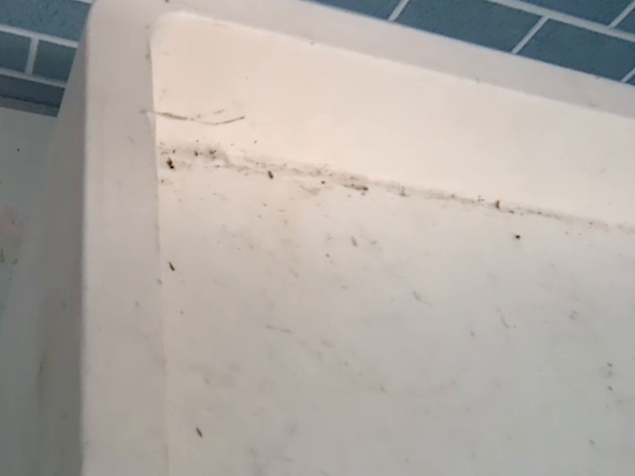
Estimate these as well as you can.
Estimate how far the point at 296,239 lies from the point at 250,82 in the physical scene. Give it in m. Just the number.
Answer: 0.039
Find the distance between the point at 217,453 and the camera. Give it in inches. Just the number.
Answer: 4.7
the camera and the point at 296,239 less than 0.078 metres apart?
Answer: nope
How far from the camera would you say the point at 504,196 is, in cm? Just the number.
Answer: 20.7
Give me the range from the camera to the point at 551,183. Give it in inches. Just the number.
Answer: 8.2
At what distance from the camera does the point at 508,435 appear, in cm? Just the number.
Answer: 16.2
